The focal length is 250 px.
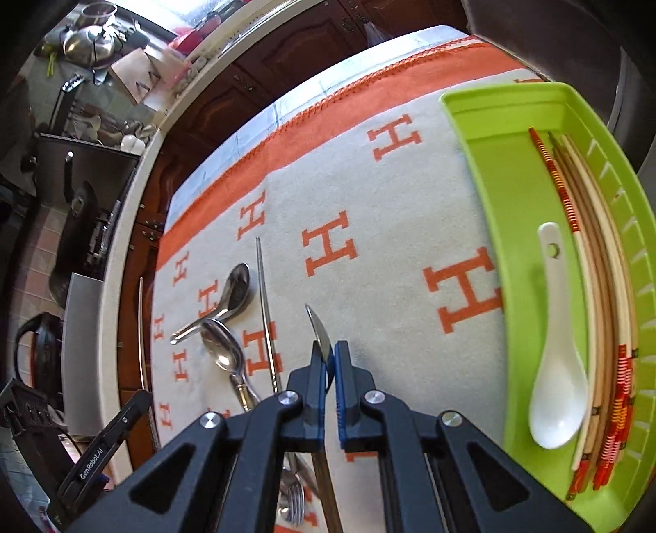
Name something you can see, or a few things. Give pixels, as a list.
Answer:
- metal spoon (321, 334)

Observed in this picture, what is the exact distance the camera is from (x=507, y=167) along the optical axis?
0.436ft

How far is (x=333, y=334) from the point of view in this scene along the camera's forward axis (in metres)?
0.180

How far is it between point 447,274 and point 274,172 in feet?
0.721

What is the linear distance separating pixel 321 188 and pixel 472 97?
0.155 meters

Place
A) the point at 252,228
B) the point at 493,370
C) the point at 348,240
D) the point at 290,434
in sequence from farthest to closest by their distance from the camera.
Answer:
the point at 252,228 → the point at 348,240 → the point at 493,370 → the point at 290,434

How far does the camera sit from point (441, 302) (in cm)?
14.5

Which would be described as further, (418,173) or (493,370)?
(418,173)

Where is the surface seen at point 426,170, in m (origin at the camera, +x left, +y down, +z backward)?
(-0.075, -0.086, -0.170)

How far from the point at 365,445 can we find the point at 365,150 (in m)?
0.223

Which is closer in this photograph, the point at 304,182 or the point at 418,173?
the point at 418,173

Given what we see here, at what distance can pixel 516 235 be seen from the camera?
0.408 ft

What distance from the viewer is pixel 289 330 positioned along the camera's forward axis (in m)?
0.202

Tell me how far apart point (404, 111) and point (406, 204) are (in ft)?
0.361

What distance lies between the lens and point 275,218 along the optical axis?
24.5cm

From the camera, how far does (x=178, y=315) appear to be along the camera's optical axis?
0.318 meters

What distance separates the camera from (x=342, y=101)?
24.2cm

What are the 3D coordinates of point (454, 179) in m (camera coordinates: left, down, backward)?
(-0.092, -0.075, -0.156)
